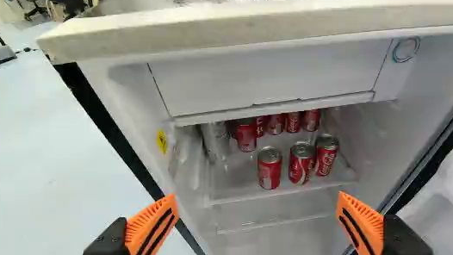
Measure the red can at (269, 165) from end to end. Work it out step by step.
Real size ≈ 10.6 cm
Edge pixels: (269, 146), (269, 189)
Size in pixels = 189 - 146 = 43 px
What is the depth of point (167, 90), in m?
0.282
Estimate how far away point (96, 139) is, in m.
1.334
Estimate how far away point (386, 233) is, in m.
0.120
